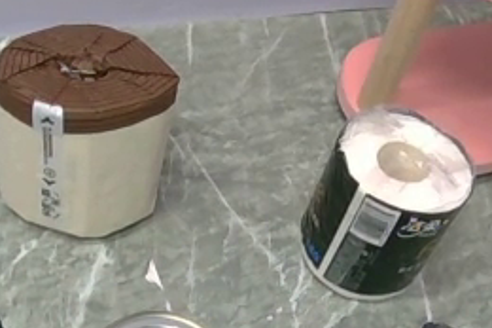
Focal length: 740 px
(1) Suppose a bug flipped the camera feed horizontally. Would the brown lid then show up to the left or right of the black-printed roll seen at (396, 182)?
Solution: Right
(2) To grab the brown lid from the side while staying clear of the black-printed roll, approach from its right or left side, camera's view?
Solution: Left
